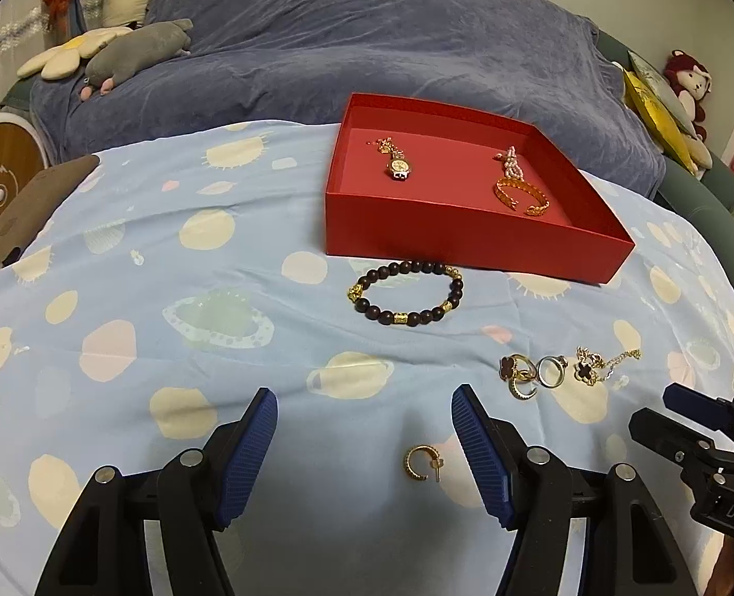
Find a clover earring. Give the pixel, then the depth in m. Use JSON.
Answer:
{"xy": [518, 374], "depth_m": 0.167}

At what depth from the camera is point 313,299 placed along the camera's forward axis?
188 millimetres

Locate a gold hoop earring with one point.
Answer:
[423,463]

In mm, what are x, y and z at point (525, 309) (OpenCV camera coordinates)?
(108, 7, 201)

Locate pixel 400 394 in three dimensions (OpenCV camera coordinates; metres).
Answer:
(0.017, 0.048, 0.156)

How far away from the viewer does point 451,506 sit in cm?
12.1

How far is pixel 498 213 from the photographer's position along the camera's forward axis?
18.1 centimetres

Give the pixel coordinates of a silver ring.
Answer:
(552, 371)

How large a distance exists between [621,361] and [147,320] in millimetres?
326

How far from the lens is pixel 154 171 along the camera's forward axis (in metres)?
0.27

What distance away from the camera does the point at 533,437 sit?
0.14 m

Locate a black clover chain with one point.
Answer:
(596,369)

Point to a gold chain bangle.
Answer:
(520, 196)

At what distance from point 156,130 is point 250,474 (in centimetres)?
93.6

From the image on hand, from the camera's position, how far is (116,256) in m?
0.19

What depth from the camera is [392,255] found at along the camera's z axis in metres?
0.21

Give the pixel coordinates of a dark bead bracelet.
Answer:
[406, 293]

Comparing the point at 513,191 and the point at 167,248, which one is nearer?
the point at 167,248

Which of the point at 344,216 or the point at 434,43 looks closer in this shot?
the point at 344,216

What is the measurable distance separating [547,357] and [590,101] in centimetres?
124.5

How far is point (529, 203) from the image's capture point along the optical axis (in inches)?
11.37

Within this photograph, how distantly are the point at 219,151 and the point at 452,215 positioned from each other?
0.858ft

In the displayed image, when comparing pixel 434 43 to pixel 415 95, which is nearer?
pixel 415 95
